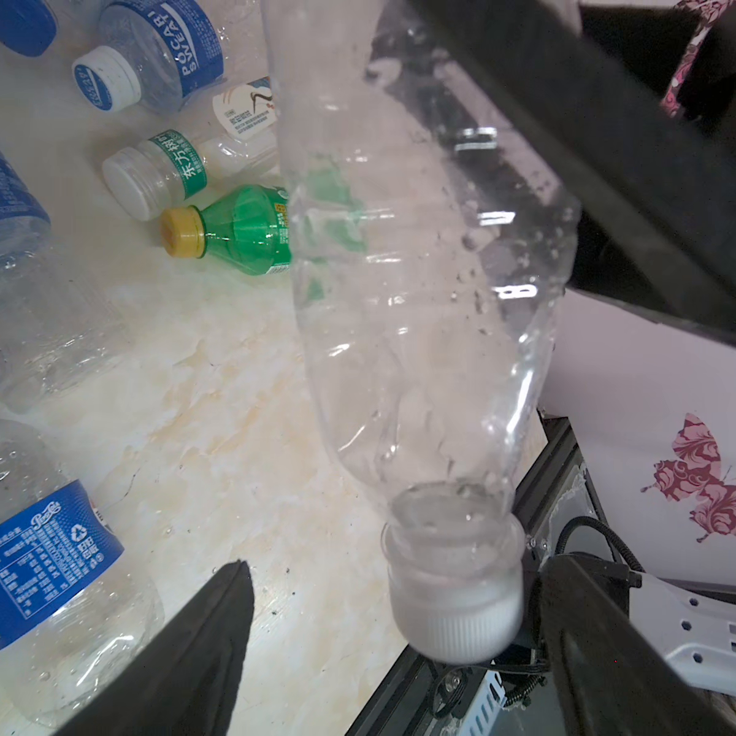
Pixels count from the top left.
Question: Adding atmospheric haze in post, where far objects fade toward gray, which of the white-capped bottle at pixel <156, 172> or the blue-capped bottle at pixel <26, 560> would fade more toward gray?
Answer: the white-capped bottle

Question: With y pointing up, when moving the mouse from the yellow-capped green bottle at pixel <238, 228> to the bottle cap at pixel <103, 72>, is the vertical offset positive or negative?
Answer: positive

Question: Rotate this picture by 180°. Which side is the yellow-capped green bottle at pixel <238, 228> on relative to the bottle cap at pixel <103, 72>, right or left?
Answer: left

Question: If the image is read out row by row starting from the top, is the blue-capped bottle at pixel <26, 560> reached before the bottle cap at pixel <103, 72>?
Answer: no

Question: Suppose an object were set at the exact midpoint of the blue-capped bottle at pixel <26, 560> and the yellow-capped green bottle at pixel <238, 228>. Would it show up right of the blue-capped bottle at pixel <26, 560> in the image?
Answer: yes

